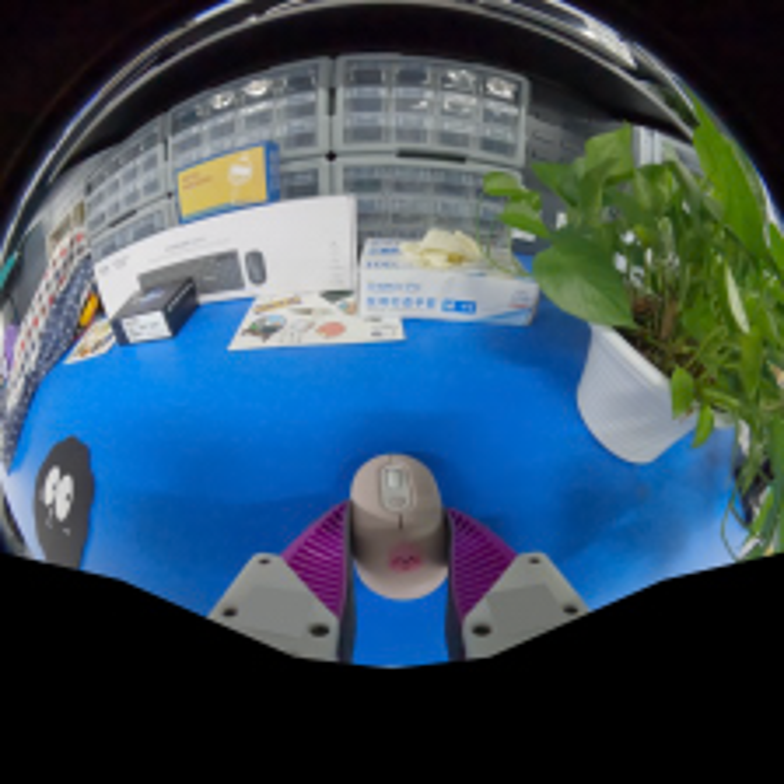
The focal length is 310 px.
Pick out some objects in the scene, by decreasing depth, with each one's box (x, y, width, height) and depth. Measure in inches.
clear plastic drawer cabinet: [332, 158, 172, 87]; 15.4 in
sticker sheet: [228, 290, 178, 60]; 14.8 in
white keyboard box: [94, 196, 263, 122]; 14.6 in
clear plastic drawer cabinet: [280, 158, 49, 42]; 13.9 in
blue and white box: [360, 238, 179, 88]; 13.4 in
crumpled white glove: [399, 228, 84, 42]; 13.1 in
small black box: [112, 280, 88, 66]; 12.5 in
yellow box: [175, 144, 105, 80]; 11.4 in
white plant pot: [578, 326, 118, 140]; 7.8 in

